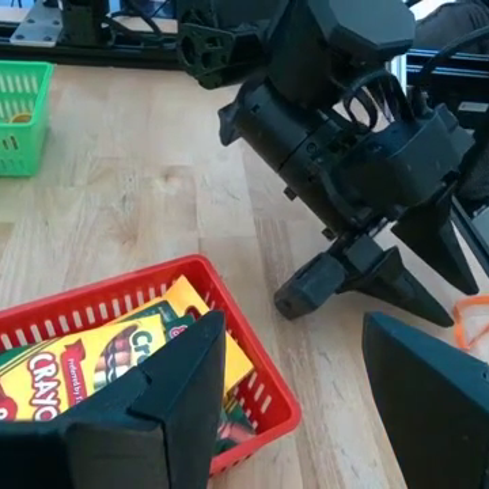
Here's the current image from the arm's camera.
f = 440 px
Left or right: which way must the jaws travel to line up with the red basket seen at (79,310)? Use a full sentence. Relative to the end effector, the red basket seen at (79,310) falls on the left.
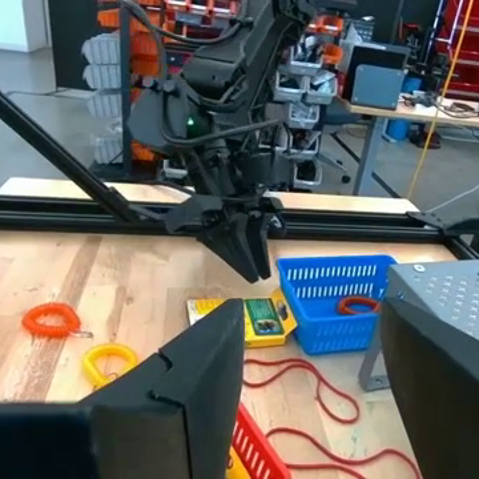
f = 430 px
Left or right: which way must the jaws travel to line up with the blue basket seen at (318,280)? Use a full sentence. Relative to the end effector, the blue basket seen at (318,280) falls on the right.
